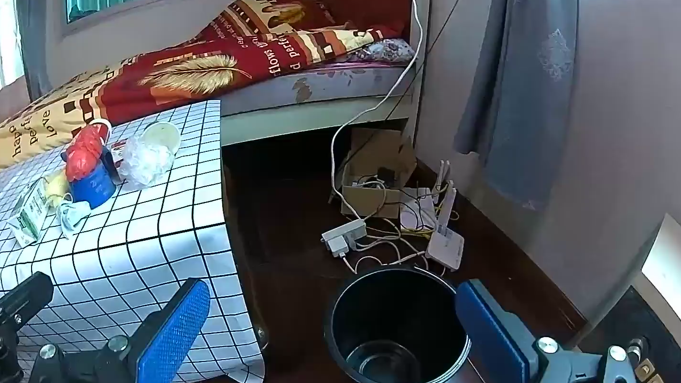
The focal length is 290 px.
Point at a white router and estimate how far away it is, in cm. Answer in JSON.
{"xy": [446, 244], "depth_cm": 82.3}
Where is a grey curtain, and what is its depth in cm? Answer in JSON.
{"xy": [515, 58], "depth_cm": 47.0}
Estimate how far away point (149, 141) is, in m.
0.408
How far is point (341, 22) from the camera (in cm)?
134.3
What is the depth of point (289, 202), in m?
1.063
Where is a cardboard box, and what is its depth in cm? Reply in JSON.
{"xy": [372, 173], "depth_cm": 115.4}
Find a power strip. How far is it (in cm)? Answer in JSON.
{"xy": [343, 235], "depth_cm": 85.0}
